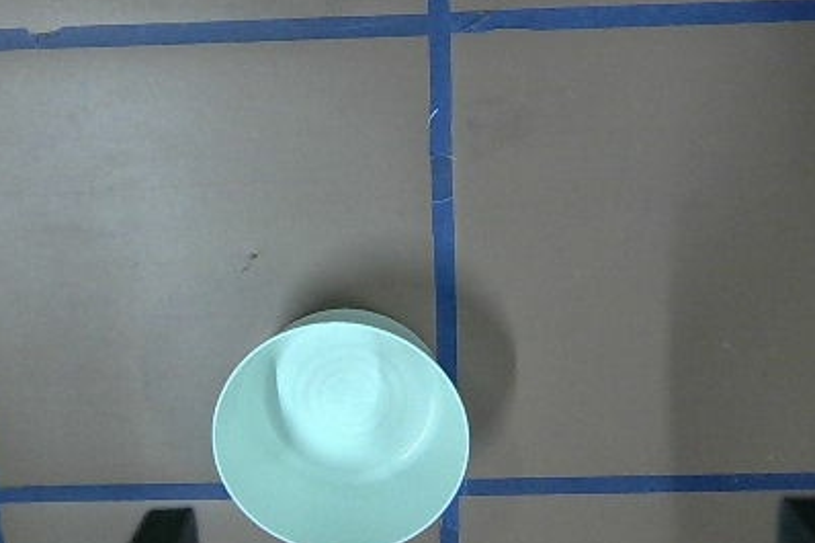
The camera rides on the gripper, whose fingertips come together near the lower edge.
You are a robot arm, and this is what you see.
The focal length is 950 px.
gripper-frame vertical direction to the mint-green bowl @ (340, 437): down
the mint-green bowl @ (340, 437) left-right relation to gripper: left
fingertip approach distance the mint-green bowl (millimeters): 310
